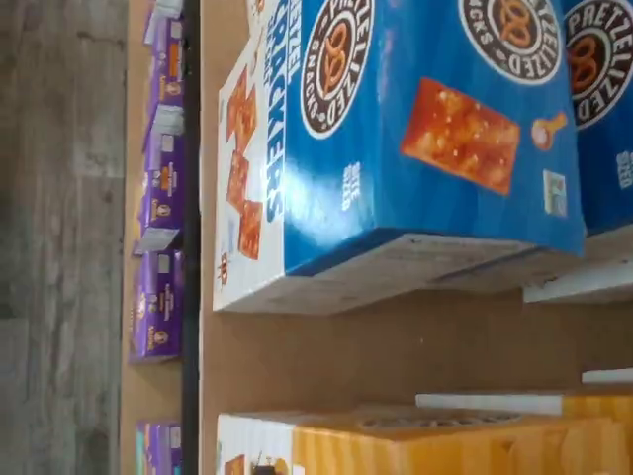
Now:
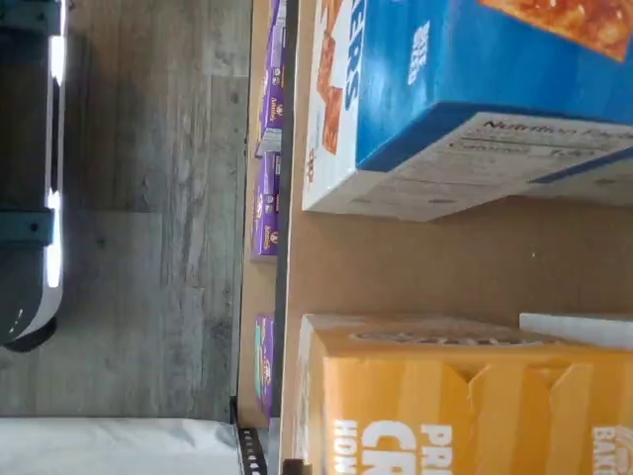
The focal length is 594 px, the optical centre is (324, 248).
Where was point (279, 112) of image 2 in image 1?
[161, 212]
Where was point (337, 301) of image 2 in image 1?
[251, 398]
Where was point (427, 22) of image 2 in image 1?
[357, 162]
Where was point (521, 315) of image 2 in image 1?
[418, 396]
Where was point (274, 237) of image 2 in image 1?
[159, 337]
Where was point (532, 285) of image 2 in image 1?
[423, 367]
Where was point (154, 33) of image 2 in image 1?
[21, 135]
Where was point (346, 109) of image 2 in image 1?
[268, 221]
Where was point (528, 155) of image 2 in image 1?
[433, 261]
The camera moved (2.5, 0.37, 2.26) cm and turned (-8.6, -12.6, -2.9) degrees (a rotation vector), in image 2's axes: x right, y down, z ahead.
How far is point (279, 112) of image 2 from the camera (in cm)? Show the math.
Same point in image 1: (161, 212)
Lens distortion: small
Without the rotation = (161, 212) rotated by (8.6, 12.6, 2.9) degrees = (298, 119)
Parallax in x = 298 − 279 = 19 px
Pixels from centre = 298 − 324 = -26 px
Depth = (focal length × move right − pixels from centre × move ahead) ÷ parallax = (594 × 2.5 − (-26) × 2.26) ÷ 19 = (1485 − (-58.76)) ÷ 19 = 1543.76 ÷ 19 = 81.3 cm
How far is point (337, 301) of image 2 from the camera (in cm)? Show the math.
Same point in image 1: (251, 398)
Lens distortion: small
Without the rotation = (251, 398) rotated by (8.6, 12.6, 2.9) degrees = (377, 305)
Parallax in x = 377 − 337 = 40 px
Pixels from centre = 377 − 324 = 53 px
Depth = (focal length × move right − pixels from centre × move ahead) ÷ parallax = (594 × 2.5 − 53 × 2.26) ÷ 40 = (1485 − 119.78) ÷ 40 = 1365.22 ÷ 40 = 34.1 cm
